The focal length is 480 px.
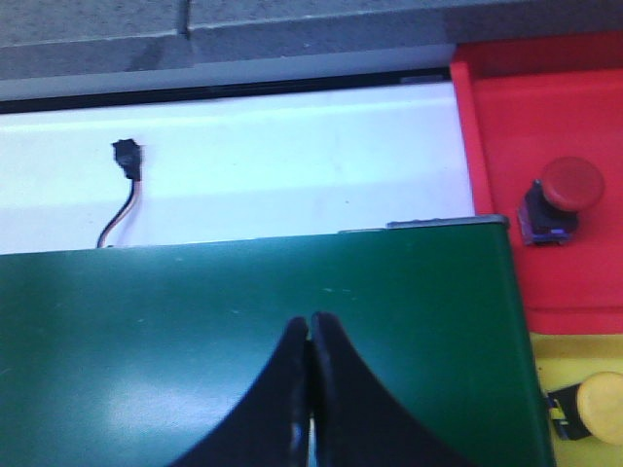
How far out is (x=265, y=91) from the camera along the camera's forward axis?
0.457 meters

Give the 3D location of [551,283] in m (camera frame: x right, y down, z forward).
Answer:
(0.178, 0.045, 0.354)

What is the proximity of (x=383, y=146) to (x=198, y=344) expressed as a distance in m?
0.230

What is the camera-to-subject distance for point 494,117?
1.366 feet

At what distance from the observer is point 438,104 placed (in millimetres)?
432

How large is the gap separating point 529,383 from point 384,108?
0.261m

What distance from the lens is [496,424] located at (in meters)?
0.265

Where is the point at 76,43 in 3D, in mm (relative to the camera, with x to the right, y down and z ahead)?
(-185, -142, 385)

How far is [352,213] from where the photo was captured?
0.398 meters

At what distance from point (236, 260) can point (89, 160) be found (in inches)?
8.73

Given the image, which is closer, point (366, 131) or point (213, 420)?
point (213, 420)

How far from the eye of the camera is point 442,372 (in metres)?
0.279

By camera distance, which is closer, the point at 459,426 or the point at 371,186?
the point at 459,426

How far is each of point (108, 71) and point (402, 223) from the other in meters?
0.286

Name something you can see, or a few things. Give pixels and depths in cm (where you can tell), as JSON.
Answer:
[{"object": "wire", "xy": [126, 161]}, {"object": "red button", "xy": [569, 185], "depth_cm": 30.5}, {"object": "yellow tray", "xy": [546, 352], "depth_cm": 33.0}, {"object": "yellow button", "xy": [600, 406], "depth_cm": 25.5}, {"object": "red tray", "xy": [496, 125], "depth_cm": 41.3}, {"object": "belt", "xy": [146, 320], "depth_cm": 31.2}]

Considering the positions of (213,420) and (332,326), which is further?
(213,420)

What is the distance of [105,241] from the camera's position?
41.5cm

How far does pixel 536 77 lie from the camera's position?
42.5cm
